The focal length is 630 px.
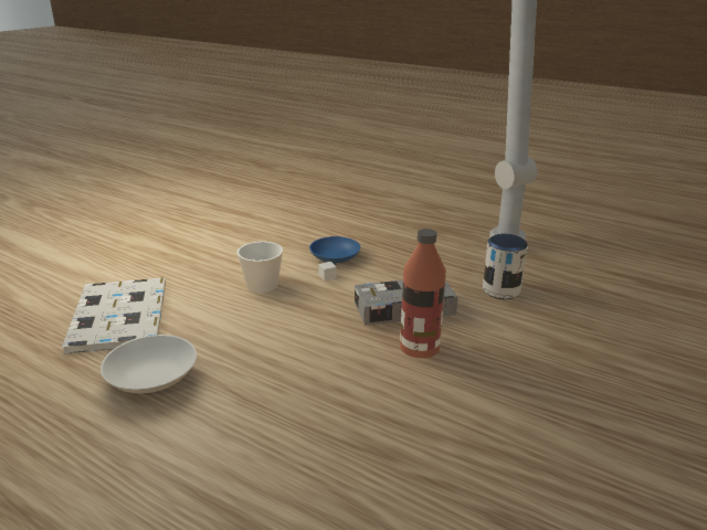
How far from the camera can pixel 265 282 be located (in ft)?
4.002

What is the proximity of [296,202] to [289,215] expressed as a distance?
0.092 m

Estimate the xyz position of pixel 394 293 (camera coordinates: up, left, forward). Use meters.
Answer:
(-0.052, -0.076, 1.155)

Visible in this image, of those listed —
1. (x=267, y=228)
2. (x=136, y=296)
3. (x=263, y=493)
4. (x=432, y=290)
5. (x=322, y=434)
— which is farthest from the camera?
(x=267, y=228)

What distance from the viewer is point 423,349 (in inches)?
40.63

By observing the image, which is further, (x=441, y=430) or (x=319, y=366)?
(x=319, y=366)

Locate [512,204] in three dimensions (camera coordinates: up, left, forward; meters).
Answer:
(0.130, -0.343, 1.362)

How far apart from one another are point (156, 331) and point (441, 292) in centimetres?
49.1

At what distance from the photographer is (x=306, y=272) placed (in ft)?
4.304

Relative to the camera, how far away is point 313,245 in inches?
54.27

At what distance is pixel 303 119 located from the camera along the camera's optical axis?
8.065ft

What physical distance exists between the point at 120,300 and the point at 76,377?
21.5 cm

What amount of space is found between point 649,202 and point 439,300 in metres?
0.971

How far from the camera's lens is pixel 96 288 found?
1215 mm

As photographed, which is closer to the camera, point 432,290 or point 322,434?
point 322,434

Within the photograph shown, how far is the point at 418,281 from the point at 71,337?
0.593 meters

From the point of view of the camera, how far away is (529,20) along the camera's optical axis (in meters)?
1.219

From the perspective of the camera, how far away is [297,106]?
266.0 centimetres

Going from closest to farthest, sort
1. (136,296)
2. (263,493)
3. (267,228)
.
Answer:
(263,493) < (136,296) < (267,228)

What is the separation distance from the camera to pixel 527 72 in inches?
49.41

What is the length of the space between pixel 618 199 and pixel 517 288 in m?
0.675

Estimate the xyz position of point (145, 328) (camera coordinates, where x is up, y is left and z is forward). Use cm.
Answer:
(-11.0, 36.1, 109.0)
